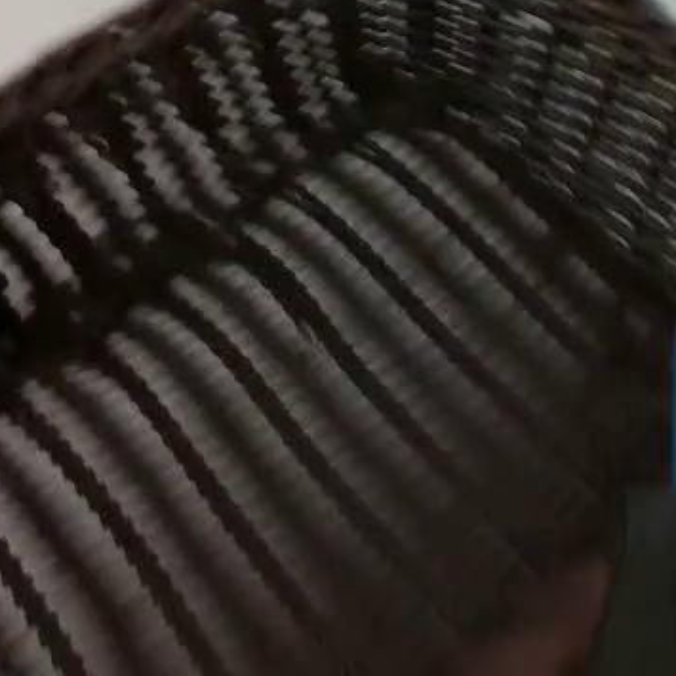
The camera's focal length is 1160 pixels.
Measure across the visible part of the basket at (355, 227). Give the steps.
Physical size ~ 24.7 cm
Opposite edges: (140, 7), (501, 623)
Size in the image = sqrt((501 - 140)**2 + (623 - 7)**2) = 714 px
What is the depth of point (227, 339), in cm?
44.9
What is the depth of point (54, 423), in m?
0.437
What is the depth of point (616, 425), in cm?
42.0
